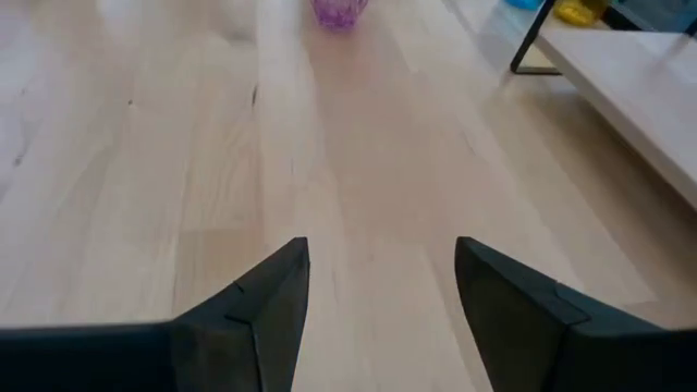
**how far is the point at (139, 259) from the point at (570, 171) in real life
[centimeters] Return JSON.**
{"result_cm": 30.8}

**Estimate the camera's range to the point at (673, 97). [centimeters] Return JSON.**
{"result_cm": 29.1}

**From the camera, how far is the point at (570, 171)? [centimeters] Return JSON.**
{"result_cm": 28.2}

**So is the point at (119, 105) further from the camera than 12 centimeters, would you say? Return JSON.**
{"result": true}

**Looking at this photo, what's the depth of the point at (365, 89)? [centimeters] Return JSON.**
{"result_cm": 30.9}

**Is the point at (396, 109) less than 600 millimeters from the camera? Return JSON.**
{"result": true}

